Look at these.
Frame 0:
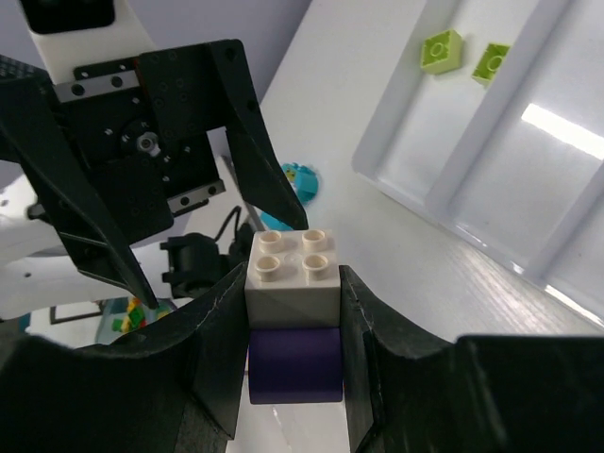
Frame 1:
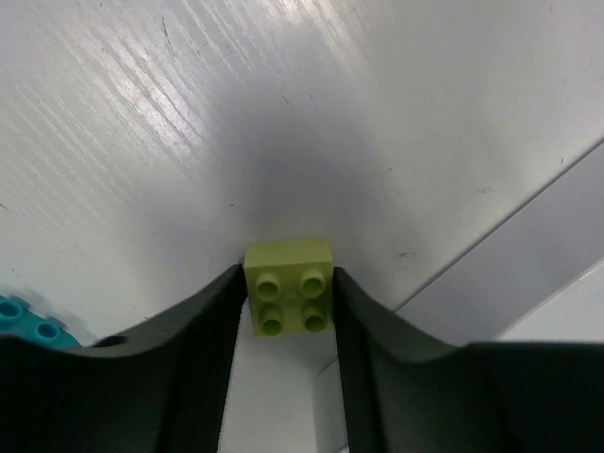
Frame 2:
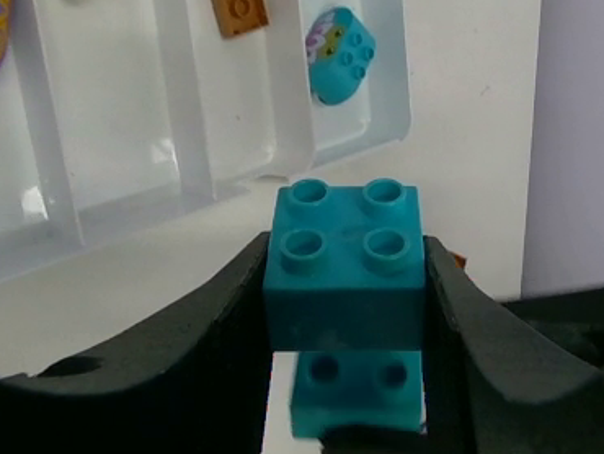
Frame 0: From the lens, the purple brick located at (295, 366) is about 12.1 centimeters away.
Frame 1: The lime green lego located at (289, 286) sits 13.5 centimeters from the camera.
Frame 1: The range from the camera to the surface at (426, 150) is 13.4 centimeters.
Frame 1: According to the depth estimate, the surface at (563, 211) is 12.9 centimeters from the camera.
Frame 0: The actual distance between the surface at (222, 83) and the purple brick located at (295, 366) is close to 16.7 centimeters.
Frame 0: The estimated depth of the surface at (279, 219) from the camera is 22.3 centimeters.
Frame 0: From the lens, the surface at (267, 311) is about 12.4 centimeters away.
